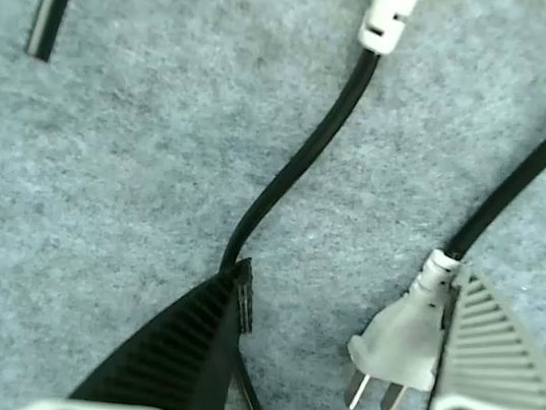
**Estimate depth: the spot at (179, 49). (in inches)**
4.0 inches

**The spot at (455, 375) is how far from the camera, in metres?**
0.079 metres

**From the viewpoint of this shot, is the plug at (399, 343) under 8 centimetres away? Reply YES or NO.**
NO

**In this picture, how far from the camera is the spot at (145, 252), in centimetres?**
12.5 centimetres

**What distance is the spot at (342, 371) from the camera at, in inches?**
5.7 inches

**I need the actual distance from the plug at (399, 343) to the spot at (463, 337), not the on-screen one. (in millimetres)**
42 millimetres

